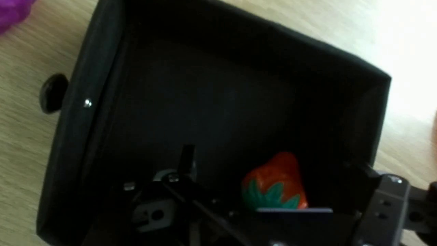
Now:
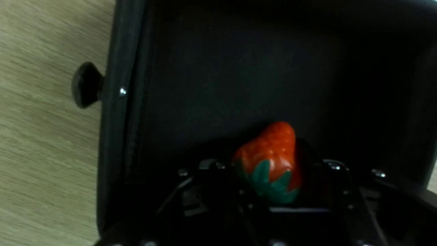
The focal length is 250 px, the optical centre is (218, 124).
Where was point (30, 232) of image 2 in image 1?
out of view
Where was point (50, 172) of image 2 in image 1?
[29, 219]
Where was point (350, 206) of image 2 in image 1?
on the gripper
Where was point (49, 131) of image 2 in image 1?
[33, 179]
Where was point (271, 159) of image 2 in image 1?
moved
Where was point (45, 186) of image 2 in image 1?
[22, 233]
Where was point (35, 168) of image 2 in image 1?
[14, 216]
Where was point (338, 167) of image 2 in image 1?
on the gripper
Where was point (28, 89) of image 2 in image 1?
[18, 139]
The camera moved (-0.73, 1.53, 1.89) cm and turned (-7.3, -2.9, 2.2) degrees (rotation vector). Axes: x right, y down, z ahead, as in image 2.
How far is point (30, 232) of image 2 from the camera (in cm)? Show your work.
Match in image 1: out of view, so can't triangulate
Depth ≈ 16.9 cm
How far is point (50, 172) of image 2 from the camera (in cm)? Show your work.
Match in image 1: (29, 219)
Lens distortion: small
With the camera's turn undone = (29, 219) rotated by (7.3, 2.9, -2.2) degrees = (58, 188)
Parallax in y = 188 − 172 = 16 px
Pixels from centre = 188 − 124 = 64 px
Depth = (focal length × move down − pixels from centre × move ahead) ÷ parallax = (250 × 1.53 − 64 × 1.89) ÷ 16 = (382.5 − 120.96) ÷ 16 = 261.54 ÷ 16 = 16.3 cm
